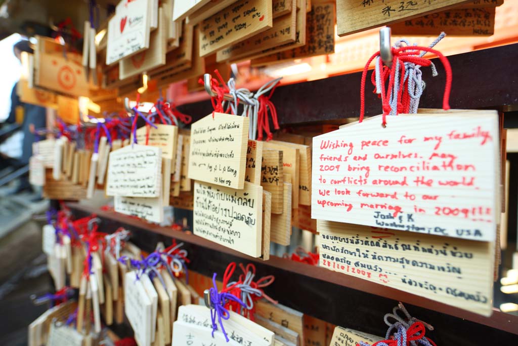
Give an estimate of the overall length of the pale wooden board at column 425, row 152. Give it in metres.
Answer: ~0.135 m
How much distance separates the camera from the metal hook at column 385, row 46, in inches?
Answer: ~10.4 in
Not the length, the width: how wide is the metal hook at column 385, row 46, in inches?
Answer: ~0.3 in
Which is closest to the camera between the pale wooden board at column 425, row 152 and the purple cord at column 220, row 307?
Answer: the pale wooden board
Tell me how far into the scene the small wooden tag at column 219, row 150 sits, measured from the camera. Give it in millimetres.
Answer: ~387 mm
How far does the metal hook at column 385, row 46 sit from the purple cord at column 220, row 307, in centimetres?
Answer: ~33.6 cm
